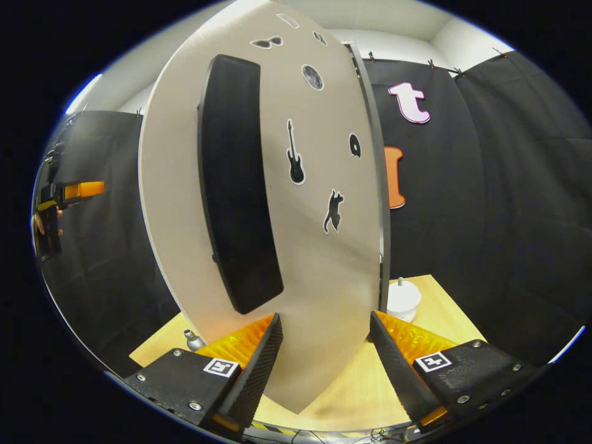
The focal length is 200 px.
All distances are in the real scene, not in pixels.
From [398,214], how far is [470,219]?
0.38 m

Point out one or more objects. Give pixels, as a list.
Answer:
- table [355,394]
- cabinet door [270,203]

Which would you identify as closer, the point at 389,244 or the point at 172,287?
the point at 172,287

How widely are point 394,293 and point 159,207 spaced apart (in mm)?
582

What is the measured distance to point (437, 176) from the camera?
646mm

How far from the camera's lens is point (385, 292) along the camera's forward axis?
0.39 meters

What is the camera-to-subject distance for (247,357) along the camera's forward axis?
0.277 feet

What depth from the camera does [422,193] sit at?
0.68 m

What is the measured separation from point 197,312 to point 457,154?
0.99 meters

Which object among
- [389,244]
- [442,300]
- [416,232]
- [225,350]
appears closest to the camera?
[225,350]

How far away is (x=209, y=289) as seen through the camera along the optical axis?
0.376ft

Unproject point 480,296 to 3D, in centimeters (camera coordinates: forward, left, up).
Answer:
(59.3, -92.6, -43.8)

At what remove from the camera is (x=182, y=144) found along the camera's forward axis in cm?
9.6

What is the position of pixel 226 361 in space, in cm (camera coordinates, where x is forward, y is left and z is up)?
(7.3, 4.0, -8.1)

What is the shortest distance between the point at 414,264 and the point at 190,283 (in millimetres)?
892

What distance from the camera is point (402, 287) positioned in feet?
1.59

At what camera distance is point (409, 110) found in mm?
610

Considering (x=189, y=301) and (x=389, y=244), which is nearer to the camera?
(x=189, y=301)
